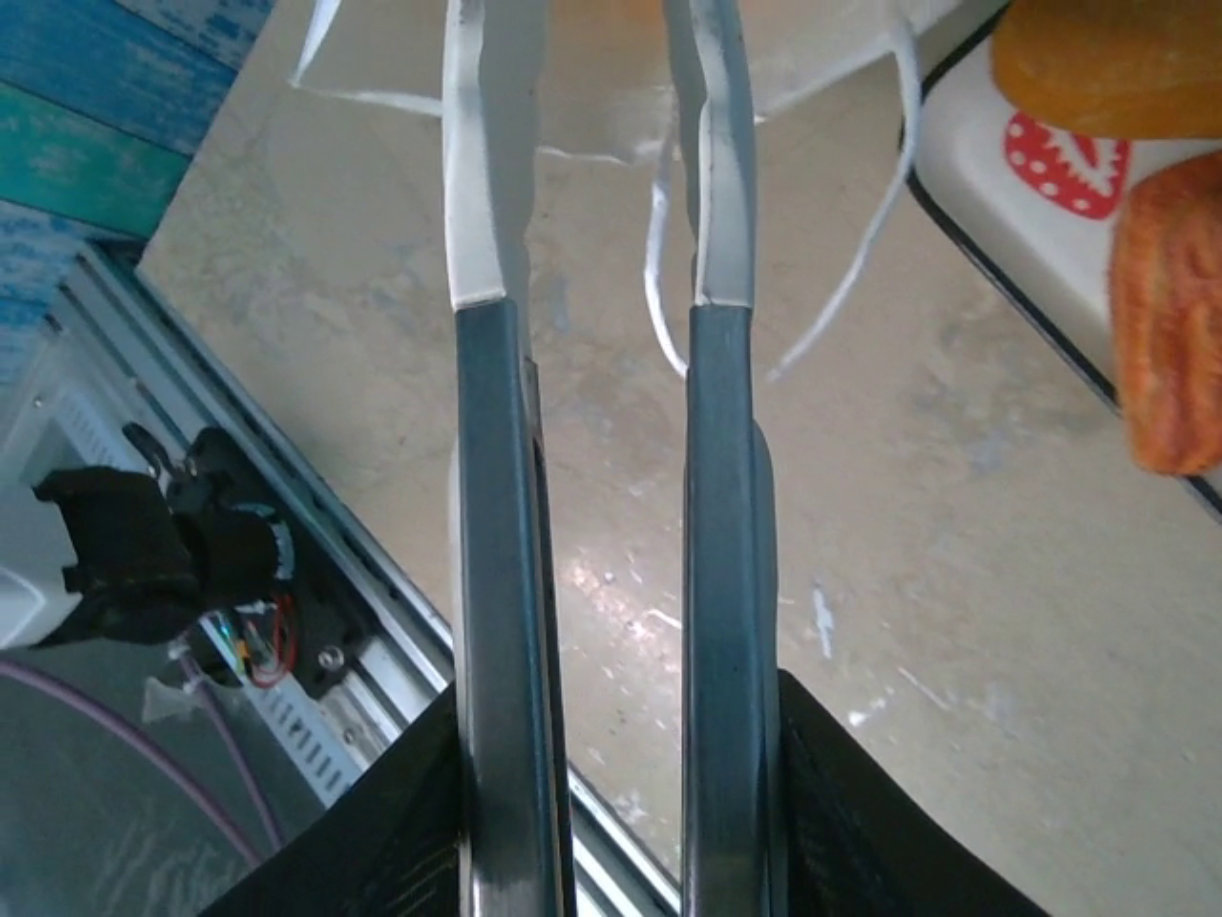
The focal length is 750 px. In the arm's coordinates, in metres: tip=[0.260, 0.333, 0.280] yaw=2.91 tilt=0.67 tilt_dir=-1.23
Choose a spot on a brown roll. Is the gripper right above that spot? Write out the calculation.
Brown roll: at (1096, 67)
Spot straight below the gripper: (622, 709)
Error right in the image: about 0.094 m
Error up in the image: about 0.177 m
Image right, in the arm's axes = (cos(yaw), sin(yaw)) = (cos(2.91), sin(2.91)) = (-0.973, 0.230)
Image up, in the arm's axes = (-sin(yaw), cos(yaw)) = (-0.230, -0.973)
Move = error right * image right + error up * image up = 0.094 * (-0.973, 0.230) + 0.177 * (-0.230, -0.973) = (-0.132, -0.151) m
Target = tip + move = (0.260, 0.333) + (-0.132, -0.151) = (0.128, 0.182) m
Distance to move = sqrt((-0.132)^2 + (-0.151)^2) = 0.201 m
Lined up (within 0.02 m)? 0.201 >= 0.02, so no
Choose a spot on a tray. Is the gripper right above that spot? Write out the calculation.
Tray: at (1024, 191)
Spot straight below the gripper: (622, 709)
Error right in the image: about 0.075 m
Error up in the image: about 0.156 m
Image right, in the arm's axes = (cos(yaw), sin(yaw)) = (cos(2.91), sin(2.91)) = (-0.973, 0.230)
Image up, in the arm's axes = (-sin(yaw), cos(yaw)) = (-0.230, -0.973)
Move = error right * image right + error up * image up = 0.075 * (-0.973, 0.230) + 0.156 * (-0.230, -0.973) = (-0.109, -0.135) m
Target = tip + move = (0.260, 0.333) + (-0.109, -0.135) = (0.151, 0.198) m
Distance to move = sqrt((-0.109)^2 + (-0.135)^2) = 0.174 m
Lined up (within 0.02 m)? 0.174 >= 0.02, so no
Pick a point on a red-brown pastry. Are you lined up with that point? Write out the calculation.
Red-brown pastry: at (1165, 277)
Spot straight below the gripper: (622, 709)
Error right in the image: about 0.113 m
Error up in the image: about 0.104 m
Image right, in the arm's axes = (cos(yaw), sin(yaw)) = (cos(2.91), sin(2.91)) = (-0.973, 0.230)
Image up, in the arm's axes = (-sin(yaw), cos(yaw)) = (-0.230, -0.973)
Move = error right * image right + error up * image up = 0.113 * (-0.973, 0.230) + 0.104 * (-0.230, -0.973) = (-0.134, -0.075) m
Target = tip + move = (0.260, 0.333) + (-0.134, -0.075) = (0.126, 0.258) m
Distance to move = sqrt((-0.134)^2 + (-0.075)^2) = 0.154 m
Lined up (within 0.02 m)? 0.154 >= 0.02, so no
